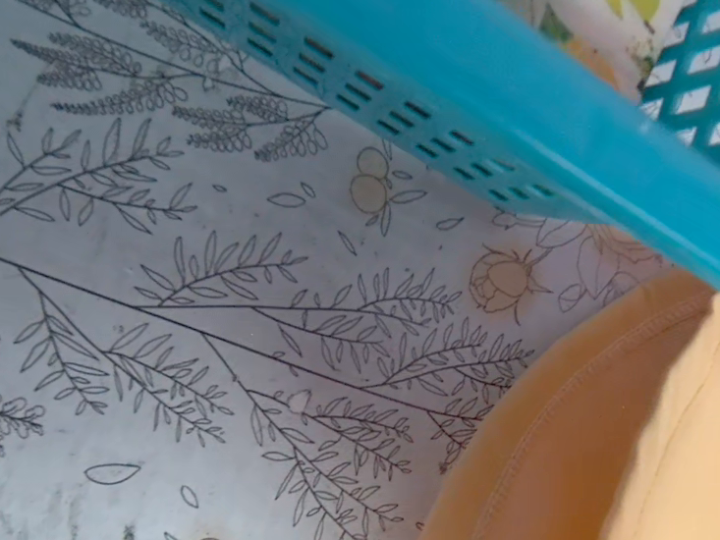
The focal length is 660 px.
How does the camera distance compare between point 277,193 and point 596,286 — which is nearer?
point 277,193

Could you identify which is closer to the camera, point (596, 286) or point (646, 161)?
point (646, 161)

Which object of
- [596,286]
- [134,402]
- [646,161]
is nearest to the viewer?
[646,161]

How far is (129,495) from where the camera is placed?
0.161 meters

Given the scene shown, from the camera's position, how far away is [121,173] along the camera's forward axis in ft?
0.563

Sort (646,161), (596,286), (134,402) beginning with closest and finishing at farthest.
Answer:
(646,161), (134,402), (596,286)

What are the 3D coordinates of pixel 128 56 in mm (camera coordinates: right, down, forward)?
(-52, -44, 176)

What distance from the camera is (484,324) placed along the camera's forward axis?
0.189 metres

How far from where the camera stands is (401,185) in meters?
0.189

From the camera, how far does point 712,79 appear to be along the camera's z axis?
16.1 centimetres

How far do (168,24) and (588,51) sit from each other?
0.101 meters

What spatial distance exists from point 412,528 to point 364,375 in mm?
43

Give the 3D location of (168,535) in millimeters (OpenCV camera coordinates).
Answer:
(-46, 62, 162)

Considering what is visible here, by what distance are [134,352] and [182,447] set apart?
2.4 centimetres

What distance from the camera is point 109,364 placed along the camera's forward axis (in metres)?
0.165

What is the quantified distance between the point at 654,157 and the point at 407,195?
0.348ft

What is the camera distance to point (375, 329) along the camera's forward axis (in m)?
0.181

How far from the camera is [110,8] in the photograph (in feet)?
0.579

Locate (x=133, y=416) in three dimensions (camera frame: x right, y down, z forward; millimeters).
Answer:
(-53, 34, 164)

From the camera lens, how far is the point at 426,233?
0.618 feet

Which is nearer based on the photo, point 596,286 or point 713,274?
point 713,274

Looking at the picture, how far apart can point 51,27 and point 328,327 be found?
3.41 inches

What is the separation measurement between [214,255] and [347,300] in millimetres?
34
